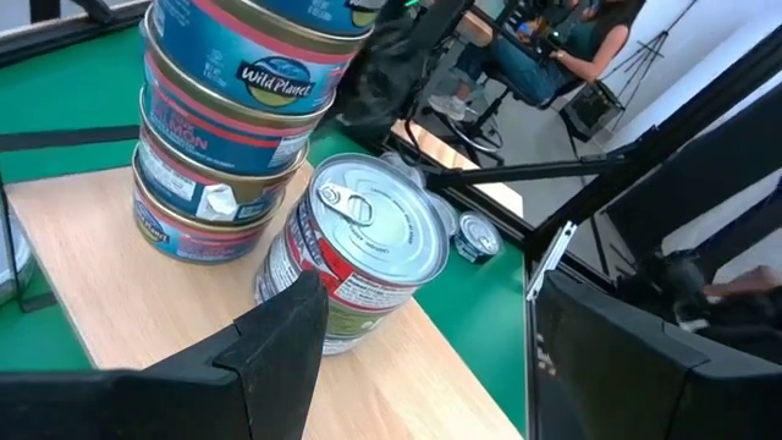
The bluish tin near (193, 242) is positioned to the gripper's left.
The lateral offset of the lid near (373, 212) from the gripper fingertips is 2 centimetres left.
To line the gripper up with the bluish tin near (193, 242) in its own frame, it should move 13 centimetres left and 3 centimetres down.
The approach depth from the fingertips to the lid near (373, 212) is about 10 centimetres.
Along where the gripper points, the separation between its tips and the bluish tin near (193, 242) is 11 centimetres.
